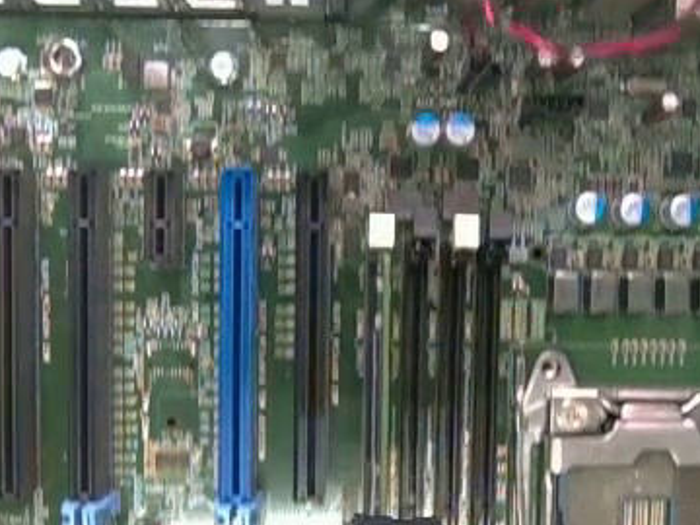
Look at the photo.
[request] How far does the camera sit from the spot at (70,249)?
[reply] The depth is 8.4 inches.
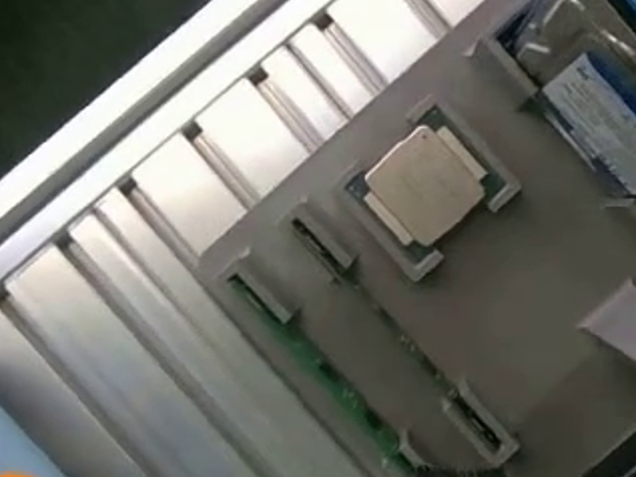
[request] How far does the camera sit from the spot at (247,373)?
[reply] The depth is 15.1 inches.
